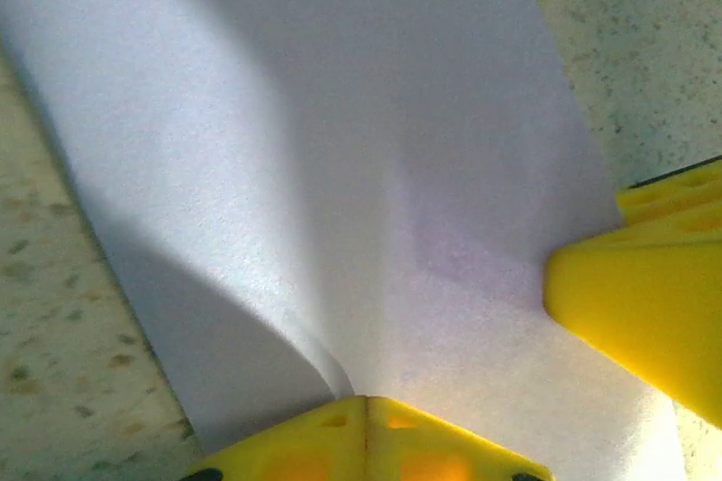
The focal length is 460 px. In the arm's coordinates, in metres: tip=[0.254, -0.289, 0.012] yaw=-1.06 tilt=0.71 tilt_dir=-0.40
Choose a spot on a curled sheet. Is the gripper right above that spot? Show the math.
Curled sheet: at (331, 168)
Where the gripper would land: (365, 423)
Offset right in the picture ≈ -0.007 m
Offset up in the picture ≈ 0.050 m
Picture right, in the arm's axes = (cos(yaw), sin(yaw)) = (cos(-1.06), sin(-1.06)) = (0.489, -0.872)
Picture up, in the arm's axes = (-sin(yaw), cos(yaw)) = (0.872, 0.489)
Move = offset right · picture right + offset up · picture up = -0.007 · (0.489, -0.872) + 0.050 · (0.872, 0.489) = (0.040, 0.031) m
Goal = tip + move = (0.254, -0.289) + (0.040, 0.031) = (0.294, -0.258) m
Distance to move = √(0.040² + 0.031²) = 0.051 m
Lined up (within 0.02 m)? 0.051 ≥ 0.02, so no
